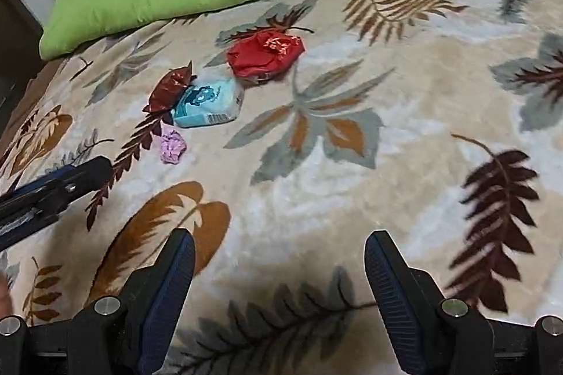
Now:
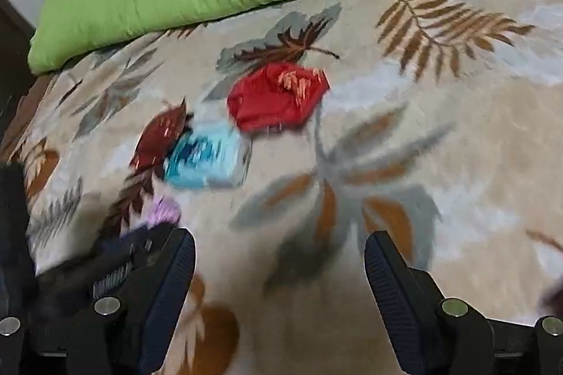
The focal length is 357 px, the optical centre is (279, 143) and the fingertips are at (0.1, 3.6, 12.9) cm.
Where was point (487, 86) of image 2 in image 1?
[421, 42]
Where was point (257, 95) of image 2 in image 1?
[250, 52]
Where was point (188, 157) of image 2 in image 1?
[193, 100]
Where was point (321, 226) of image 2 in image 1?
[295, 138]
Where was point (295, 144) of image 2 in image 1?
[277, 88]
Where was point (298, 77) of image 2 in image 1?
[281, 41]
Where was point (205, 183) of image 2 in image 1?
[206, 118]
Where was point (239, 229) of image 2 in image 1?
[232, 148]
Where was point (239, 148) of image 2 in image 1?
[235, 91]
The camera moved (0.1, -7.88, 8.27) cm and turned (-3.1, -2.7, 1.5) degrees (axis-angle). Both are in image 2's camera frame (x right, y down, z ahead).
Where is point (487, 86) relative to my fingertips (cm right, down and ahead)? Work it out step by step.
Same point in image 1: (421, 42)
Lens distortion: too large to triangulate
Depth by eye ≈ 22.6 cm
Right of the camera ≈ 15.2 cm
Down from the camera ≈ -4.2 cm
From the fingertips = (right, down, depth) − fingertips = (15.2, -4.2, 22.6) − (0.1, 3.6, 12.9) = (15.1, -7.8, 9.7) cm
Between the fingers? no
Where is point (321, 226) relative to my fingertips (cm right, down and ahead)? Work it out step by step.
Same point in image 1: (295, 138)
Lens distortion: small
Without the rotation = (295, 138) rotated by (3.1, 2.7, -1.5) degrees = (312, 118)
Shift in y = 118 − 226 = -108 px
Pixels from centre = 118 − 143 = -25 px
Depth = (focal length × move down − pixels from centre × move ahead) ÷ shift = (357 × (-7.88) − (-25) × 8.27) ÷ (-108) = (-2813.16 − (-206.75)) ÷ (-108) = -2606.41 ÷ (-108) = 24.1 cm
Right of the camera = (x − centre x) × depth ÷ focal length = (321 − 279) × 24.1 ÷ 357 = 2.8 cm
Down from the camera = (y − centre y) × depth ÷ focal length = (226 − 143) × 24.1 ÷ 357 = 5.6 cm
From the fingertips = (right, down, depth) − fingertips = (2.8, 5.6, 24.1) − (0.1, 3.6, 12.9) = (2.7, 2.0, 11.2) cm
Between the fingers? no
